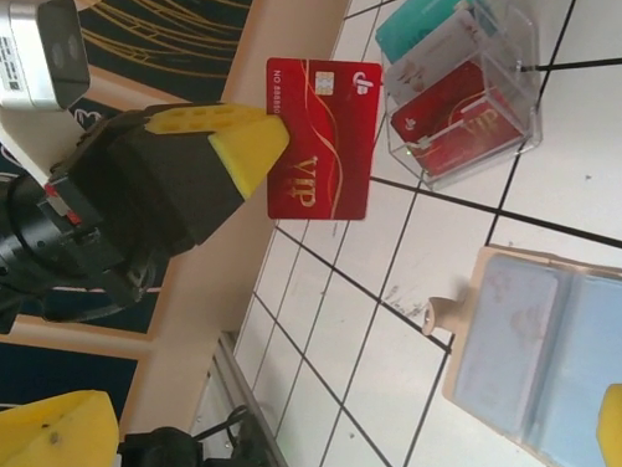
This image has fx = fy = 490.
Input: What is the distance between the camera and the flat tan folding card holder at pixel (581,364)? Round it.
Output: It's 9 in away.
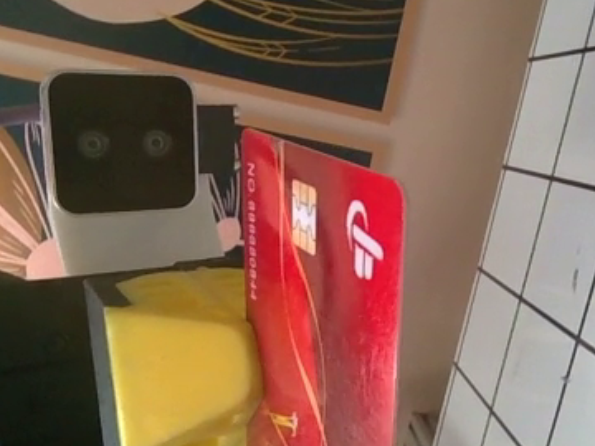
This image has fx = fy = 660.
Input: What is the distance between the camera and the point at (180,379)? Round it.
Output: It's 5 in away.
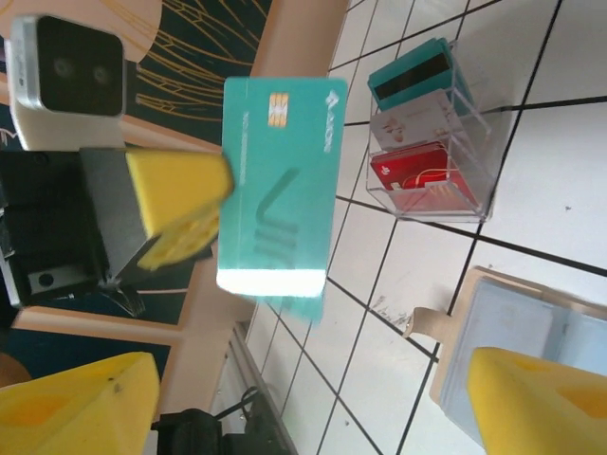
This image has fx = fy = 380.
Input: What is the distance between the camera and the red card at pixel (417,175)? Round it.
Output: It's 12 in away.
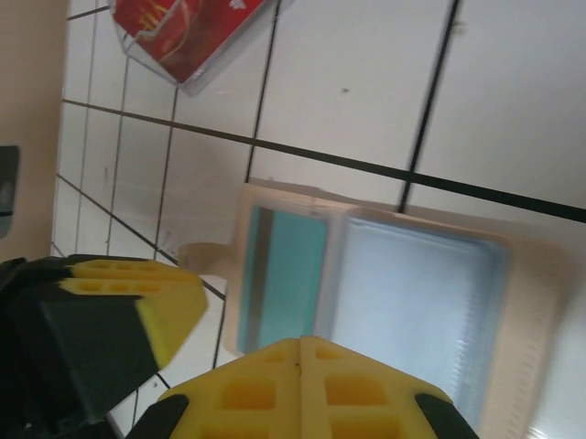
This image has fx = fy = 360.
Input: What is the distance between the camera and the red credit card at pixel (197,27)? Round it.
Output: It's 8 in away.
